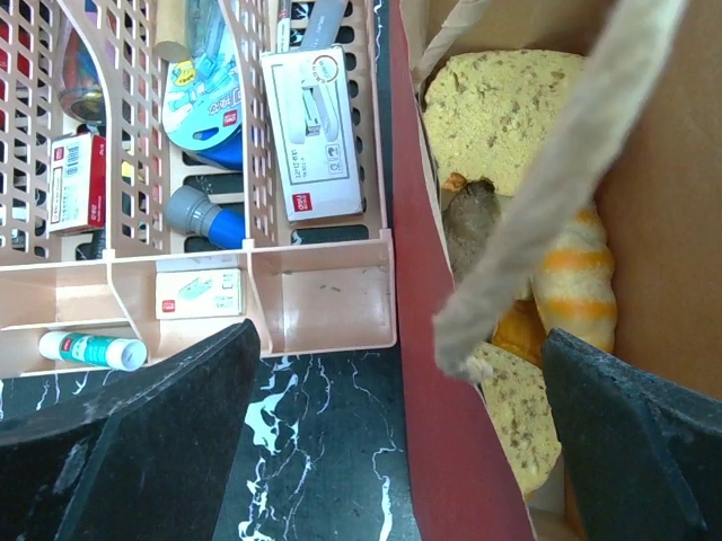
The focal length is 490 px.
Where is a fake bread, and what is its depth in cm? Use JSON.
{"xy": [513, 389], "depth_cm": 30.5}
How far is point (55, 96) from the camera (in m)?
0.364
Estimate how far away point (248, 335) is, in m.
0.142
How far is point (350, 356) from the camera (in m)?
0.363
